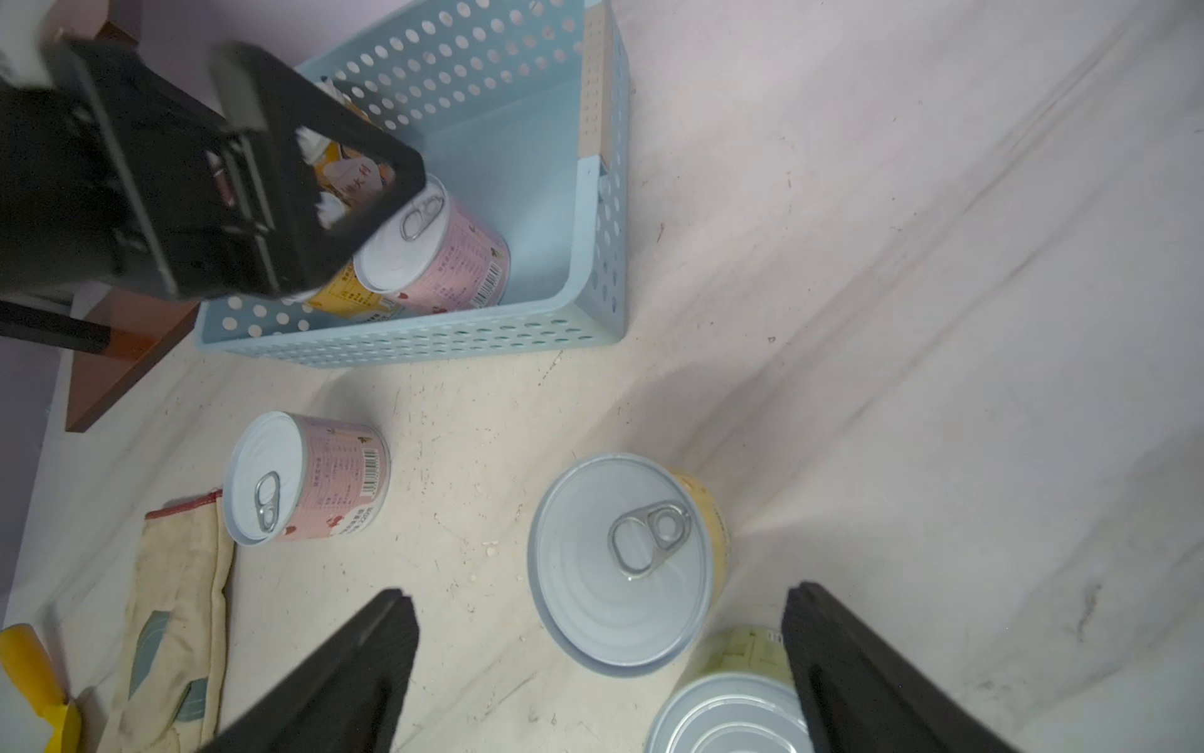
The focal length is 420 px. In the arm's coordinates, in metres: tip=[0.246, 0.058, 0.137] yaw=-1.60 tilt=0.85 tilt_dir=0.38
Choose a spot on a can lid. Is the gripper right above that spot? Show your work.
Can lid: pixel (621, 566)
Where the gripper would land: (675, 572)
Offset right in the picture ≈ -0.020 m
Offset up in the picture ≈ 0.001 m
Picture right, in the arm's axes = (cos(yaw), sin(yaw)) = (cos(-1.60), sin(-1.60)) = (-0.029, -1.000)
Picture up, in the arm's axes = (-sin(yaw), cos(yaw)) = (1.000, -0.029)
Move = offset right × picture right + offset up × picture up = -0.020 × (-0.029, -1.000) + 0.001 × (1.000, -0.029) = (0.002, 0.020) m
Target = tip + move = (0.246, 0.058) + (0.002, 0.020) = (0.248, 0.078) m
Distance to move = √(0.002² + 0.020²) = 0.02010 m
Lined up (within 0.02 m)? 0.02010 ≥ 0.02, so no
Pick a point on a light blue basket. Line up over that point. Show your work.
Light blue basket: pixel (495, 82)
Where the gripper would land: (675, 572)
Offset right in the picture ≈ -0.127 m
Offset up in the picture ≈ 0.303 m
Picture right, in the arm's axes = (cos(yaw), sin(yaw)) = (cos(-1.60), sin(-1.60)) = (-0.029, -1.000)
Picture up, in the arm's axes = (-sin(yaw), cos(yaw)) = (1.000, -0.029)
Move = offset right × picture right + offset up × picture up = -0.127 × (-0.029, -1.000) + 0.303 × (1.000, -0.029) = (0.307, 0.118) m
Target = tip + move = (0.246, 0.058) + (0.307, 0.118) = (0.553, 0.176) m
Distance to move = √(0.307² + 0.118²) = 0.329 m
Already lined up (within 0.02 m)? 0.329 ≥ 0.02, so no
